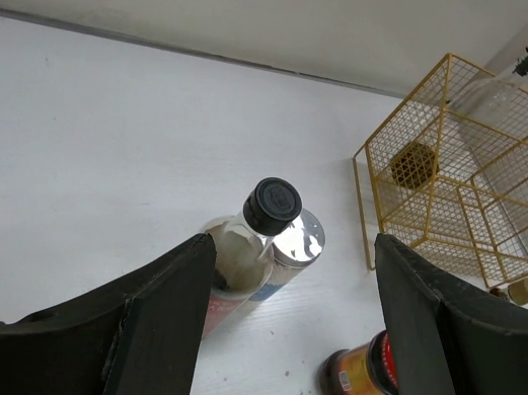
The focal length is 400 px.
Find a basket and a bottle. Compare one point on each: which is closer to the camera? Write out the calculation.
Basket: at (495, 218), depth ≈ 81.0 cm
Bottle: at (242, 237), depth ≈ 27.2 cm
Depths: 27.2 < 81.0
Closer: bottle
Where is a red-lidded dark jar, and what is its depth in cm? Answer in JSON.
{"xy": [358, 377], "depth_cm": 39.5}
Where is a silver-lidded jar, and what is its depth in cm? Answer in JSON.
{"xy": [299, 245], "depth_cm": 34.8}
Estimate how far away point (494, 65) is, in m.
0.926
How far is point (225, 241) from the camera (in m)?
0.284
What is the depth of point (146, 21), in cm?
58.7
